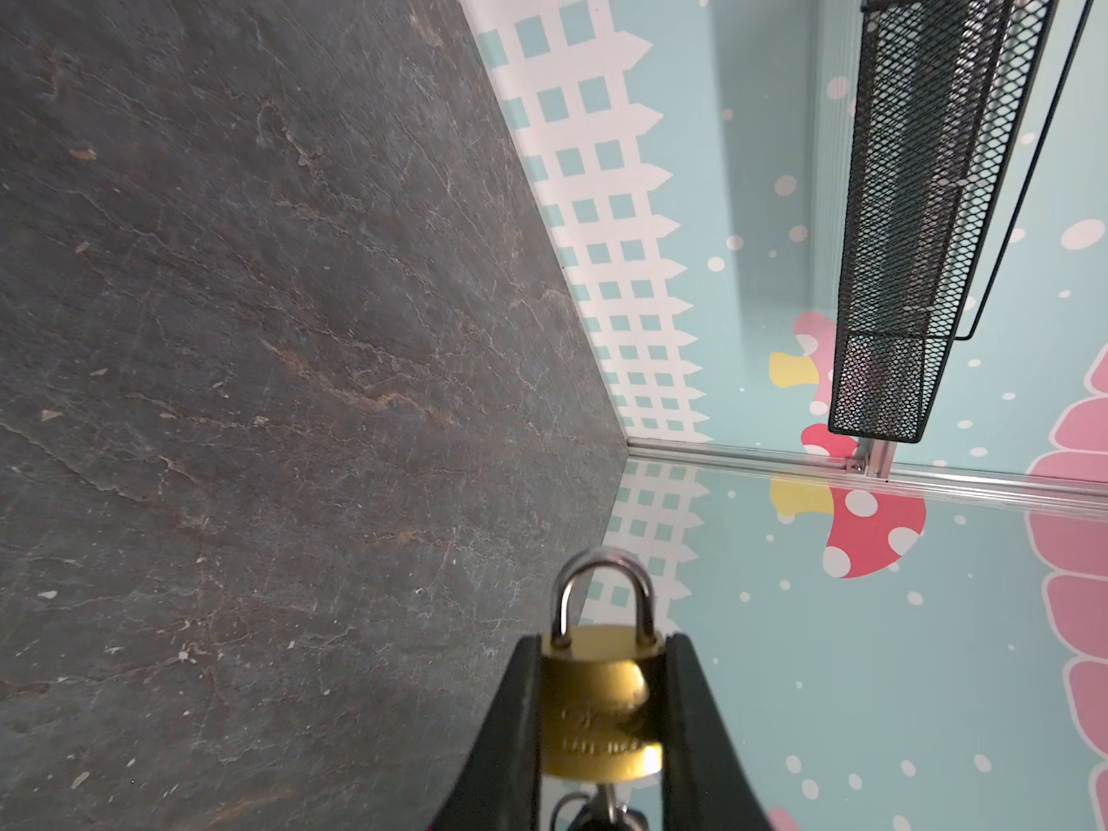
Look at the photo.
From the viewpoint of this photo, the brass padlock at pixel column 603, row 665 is 8.2 centimetres away.
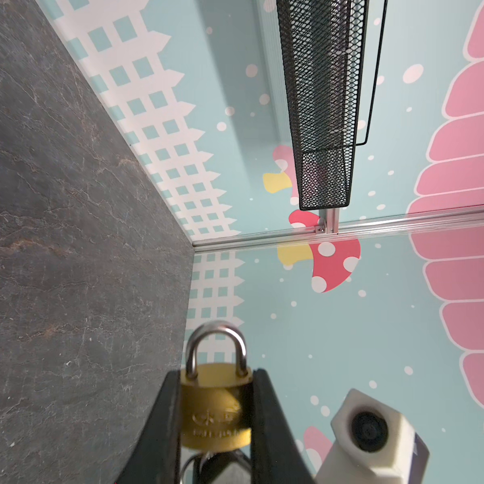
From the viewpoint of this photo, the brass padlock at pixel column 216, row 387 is 8.1 centimetres away.
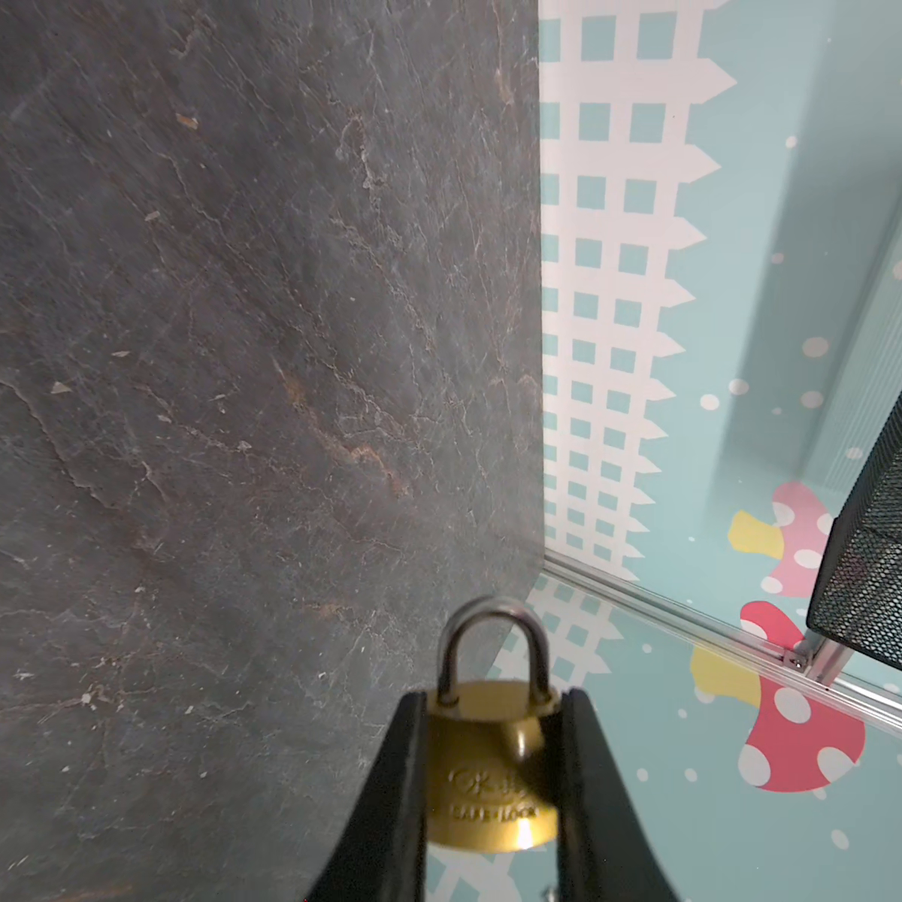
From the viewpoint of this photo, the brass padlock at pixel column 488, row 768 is 7.6 centimetres away.
